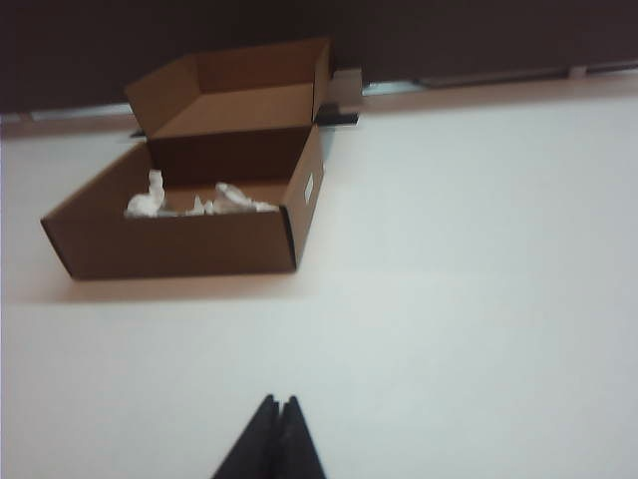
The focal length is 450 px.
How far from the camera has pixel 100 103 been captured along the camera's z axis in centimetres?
84.3

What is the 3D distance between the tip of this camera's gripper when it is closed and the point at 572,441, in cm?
19.1

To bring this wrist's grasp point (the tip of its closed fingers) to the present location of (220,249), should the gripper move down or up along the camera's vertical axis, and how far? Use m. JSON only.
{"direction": "up", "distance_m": 0.028}

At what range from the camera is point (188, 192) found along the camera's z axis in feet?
1.716

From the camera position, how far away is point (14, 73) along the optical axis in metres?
0.842

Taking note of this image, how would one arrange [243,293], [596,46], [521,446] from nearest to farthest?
[521,446], [243,293], [596,46]

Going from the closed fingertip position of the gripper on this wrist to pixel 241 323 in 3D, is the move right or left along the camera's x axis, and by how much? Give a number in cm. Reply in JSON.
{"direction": "left", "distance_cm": 5.0}

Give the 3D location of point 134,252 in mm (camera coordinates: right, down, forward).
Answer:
(-156, 12, 373)

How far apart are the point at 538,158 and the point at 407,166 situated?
136mm

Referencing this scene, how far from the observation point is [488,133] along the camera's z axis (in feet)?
1.820

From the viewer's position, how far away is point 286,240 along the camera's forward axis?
350mm

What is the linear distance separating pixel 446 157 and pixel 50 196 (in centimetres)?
48.6

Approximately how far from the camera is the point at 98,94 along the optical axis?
83.4 cm

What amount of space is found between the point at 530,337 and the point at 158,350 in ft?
0.800

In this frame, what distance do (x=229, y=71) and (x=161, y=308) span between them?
42.2 cm

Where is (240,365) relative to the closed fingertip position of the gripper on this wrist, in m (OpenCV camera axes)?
(-0.045, 0.045, 0.195)

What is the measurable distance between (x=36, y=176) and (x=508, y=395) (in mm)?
660

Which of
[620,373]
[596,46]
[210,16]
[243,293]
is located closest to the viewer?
[620,373]

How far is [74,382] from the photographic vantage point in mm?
298

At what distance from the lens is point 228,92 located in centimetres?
65.6

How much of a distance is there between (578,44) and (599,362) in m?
0.567

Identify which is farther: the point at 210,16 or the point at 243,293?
the point at 210,16

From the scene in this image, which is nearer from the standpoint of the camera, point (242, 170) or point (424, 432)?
point (424, 432)

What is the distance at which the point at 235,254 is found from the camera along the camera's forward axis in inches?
14.28

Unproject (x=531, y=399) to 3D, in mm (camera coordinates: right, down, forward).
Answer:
(111, 86, 244)

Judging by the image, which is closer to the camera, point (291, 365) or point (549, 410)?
point (549, 410)

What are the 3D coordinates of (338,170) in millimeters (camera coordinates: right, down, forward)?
(16, -79, 523)
